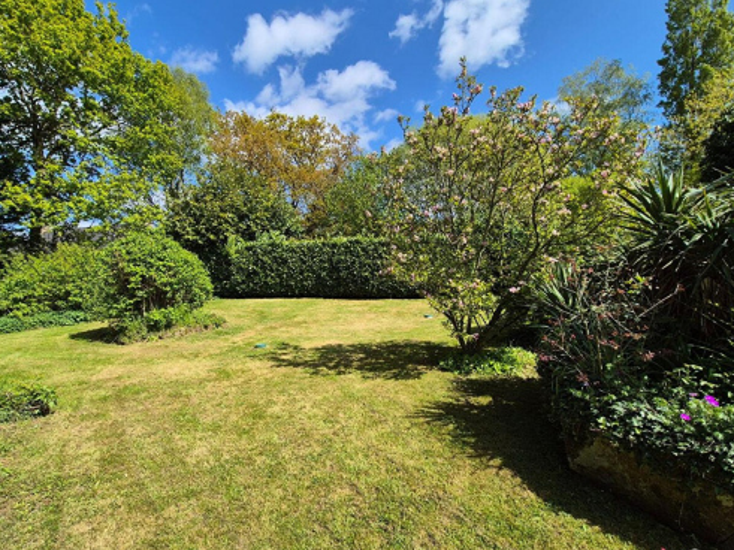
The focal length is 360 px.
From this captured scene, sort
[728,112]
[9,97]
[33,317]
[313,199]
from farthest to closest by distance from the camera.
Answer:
[313,199], [9,97], [728,112], [33,317]

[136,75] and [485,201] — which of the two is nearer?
[485,201]

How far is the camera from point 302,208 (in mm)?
23079

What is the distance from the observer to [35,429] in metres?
3.23

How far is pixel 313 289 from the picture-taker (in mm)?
13664

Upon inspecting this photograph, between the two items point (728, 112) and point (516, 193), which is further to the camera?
point (728, 112)

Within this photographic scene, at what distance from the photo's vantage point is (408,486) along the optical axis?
2.51m

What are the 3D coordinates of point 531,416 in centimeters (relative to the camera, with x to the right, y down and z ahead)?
(165, 143, 364)

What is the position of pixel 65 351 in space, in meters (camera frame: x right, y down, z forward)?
(-5.71, 1.45, 6.26)

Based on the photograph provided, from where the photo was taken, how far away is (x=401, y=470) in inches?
107

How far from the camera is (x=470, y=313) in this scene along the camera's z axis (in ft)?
16.1

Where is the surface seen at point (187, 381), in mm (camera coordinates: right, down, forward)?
(-2458, 1462, 4624)

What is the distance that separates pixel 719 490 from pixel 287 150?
22168 millimetres

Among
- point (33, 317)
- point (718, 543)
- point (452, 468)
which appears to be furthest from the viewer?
point (33, 317)

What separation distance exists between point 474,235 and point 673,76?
2629 cm

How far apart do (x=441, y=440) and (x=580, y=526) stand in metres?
1.19

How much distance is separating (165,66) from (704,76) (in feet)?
93.9

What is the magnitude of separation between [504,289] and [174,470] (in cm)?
454

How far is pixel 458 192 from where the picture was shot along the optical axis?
204 inches

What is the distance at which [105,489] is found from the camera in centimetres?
241

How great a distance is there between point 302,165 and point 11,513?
21403 mm

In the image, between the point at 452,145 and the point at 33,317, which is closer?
the point at 452,145

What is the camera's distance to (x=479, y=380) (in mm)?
4685
